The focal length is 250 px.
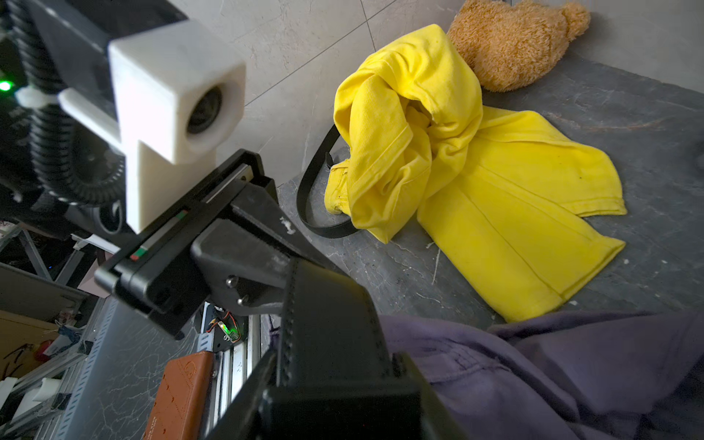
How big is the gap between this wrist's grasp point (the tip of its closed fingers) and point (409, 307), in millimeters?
263

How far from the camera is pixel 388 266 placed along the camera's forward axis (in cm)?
38.0

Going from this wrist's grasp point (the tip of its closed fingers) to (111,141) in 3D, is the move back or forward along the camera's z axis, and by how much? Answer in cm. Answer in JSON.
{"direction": "back", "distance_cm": 1.8}

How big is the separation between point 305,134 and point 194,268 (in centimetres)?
58.8

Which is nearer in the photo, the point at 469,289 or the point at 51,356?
the point at 469,289

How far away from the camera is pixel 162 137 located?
0.072 metres

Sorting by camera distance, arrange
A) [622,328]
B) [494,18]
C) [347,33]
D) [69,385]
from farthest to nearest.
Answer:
1. [69,385]
2. [347,33]
3. [494,18]
4. [622,328]

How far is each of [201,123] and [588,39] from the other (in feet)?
2.073

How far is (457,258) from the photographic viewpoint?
335mm

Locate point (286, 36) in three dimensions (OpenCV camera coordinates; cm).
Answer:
(-10.9, -35.7, 51.1)

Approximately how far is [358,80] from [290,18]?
0.839ft

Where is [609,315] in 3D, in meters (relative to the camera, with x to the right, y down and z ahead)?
(0.249, 0.082, 0.227)

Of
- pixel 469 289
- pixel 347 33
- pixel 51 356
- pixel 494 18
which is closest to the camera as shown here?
pixel 469 289

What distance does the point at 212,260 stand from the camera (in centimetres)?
11.1

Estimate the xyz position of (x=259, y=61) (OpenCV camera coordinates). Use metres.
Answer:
(-0.172, -0.318, 0.529)

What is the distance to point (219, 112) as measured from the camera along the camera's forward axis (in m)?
0.087

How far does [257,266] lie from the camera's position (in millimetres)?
112

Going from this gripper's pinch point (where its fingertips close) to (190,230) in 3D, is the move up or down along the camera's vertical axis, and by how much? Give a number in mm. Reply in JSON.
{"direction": "up", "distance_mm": 46}

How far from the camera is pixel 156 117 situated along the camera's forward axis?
6.9 cm

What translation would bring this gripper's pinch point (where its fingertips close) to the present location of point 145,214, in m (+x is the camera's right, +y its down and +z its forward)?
(-0.087, -0.053, 0.014)

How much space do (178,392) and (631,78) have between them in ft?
2.712

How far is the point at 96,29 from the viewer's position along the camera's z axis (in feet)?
0.206

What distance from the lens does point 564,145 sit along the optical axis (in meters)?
0.344

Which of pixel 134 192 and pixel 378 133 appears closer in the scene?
pixel 134 192

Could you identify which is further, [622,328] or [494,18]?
[494,18]

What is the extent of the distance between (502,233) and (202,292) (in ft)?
1.145

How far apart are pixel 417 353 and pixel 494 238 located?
0.641 feet
